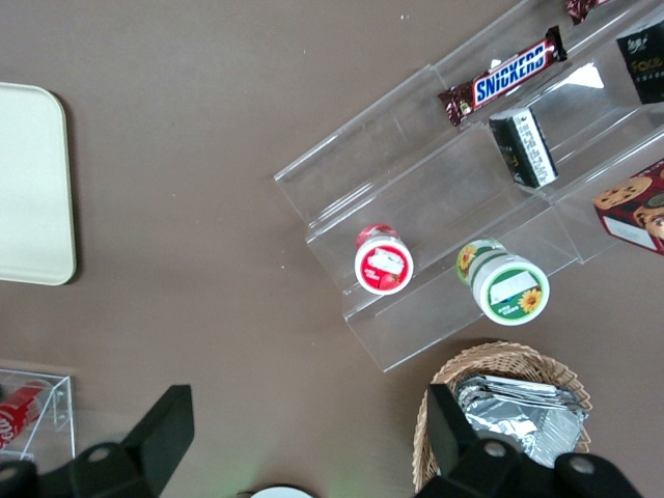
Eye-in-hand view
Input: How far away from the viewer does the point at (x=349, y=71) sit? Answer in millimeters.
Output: 490mm
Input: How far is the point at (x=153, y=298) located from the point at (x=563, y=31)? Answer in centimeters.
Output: 63.6cm
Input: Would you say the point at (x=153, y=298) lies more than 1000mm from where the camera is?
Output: nope
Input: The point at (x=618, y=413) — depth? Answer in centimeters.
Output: 59.8cm
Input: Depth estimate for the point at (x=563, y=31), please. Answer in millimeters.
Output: 469mm
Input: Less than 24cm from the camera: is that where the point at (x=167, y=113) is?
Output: nope
